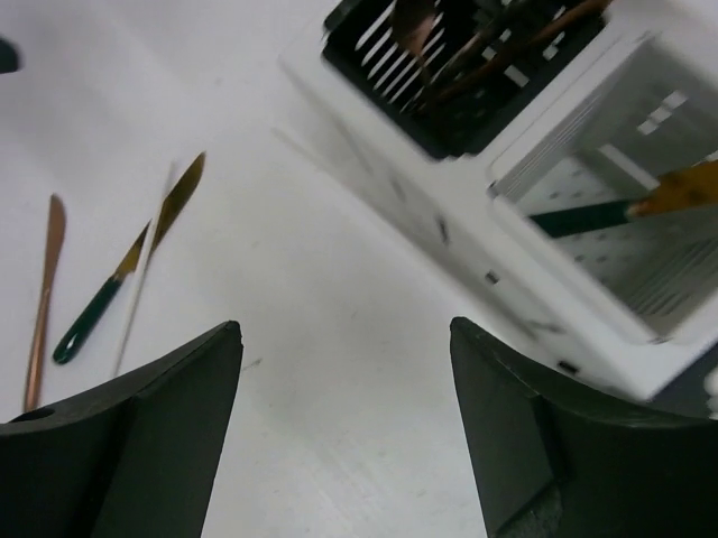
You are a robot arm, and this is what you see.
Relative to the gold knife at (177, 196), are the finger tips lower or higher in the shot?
The finger tips are lower in the shot.

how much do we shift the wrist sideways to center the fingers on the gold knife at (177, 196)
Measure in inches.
Maybe 5.3 inches left.

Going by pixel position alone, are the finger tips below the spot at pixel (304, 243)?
Yes.

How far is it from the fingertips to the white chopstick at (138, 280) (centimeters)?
Around 24.9 centimeters, I'd say.

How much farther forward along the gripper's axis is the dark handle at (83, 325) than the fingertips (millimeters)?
About 105 millimeters.

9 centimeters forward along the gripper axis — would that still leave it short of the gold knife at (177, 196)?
Yes.

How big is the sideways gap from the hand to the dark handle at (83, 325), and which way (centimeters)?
20.7 centimeters left, approximately.

